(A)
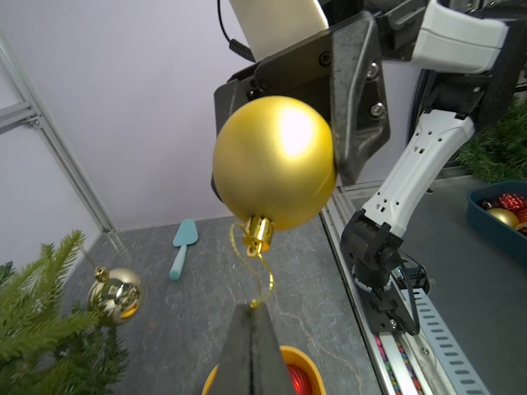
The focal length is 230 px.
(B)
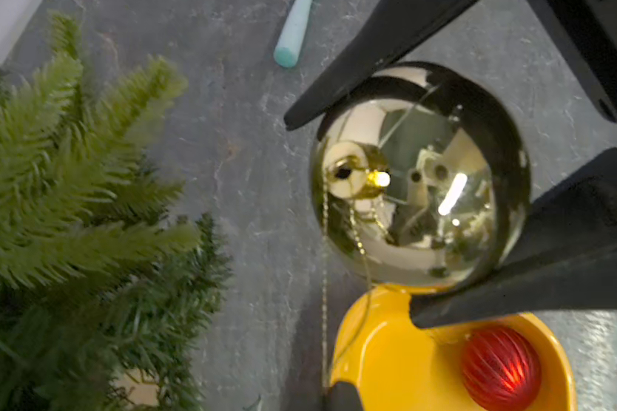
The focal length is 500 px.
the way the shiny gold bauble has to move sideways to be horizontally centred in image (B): left.
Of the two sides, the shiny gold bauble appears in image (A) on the left.
